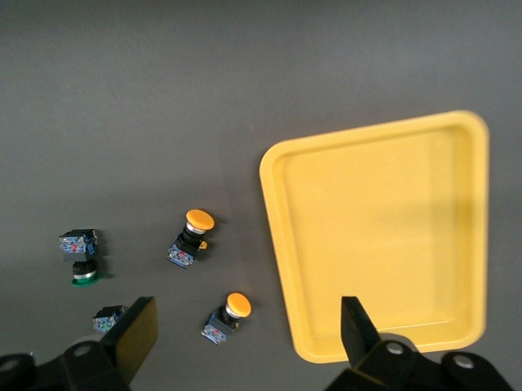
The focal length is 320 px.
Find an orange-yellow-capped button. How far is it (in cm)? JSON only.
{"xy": [198, 219], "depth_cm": 41.6}
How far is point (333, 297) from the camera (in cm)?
46.1
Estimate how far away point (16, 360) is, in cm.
9.8
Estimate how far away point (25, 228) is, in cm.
46.5
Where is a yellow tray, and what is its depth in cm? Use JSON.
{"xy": [378, 208], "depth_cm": 41.6}
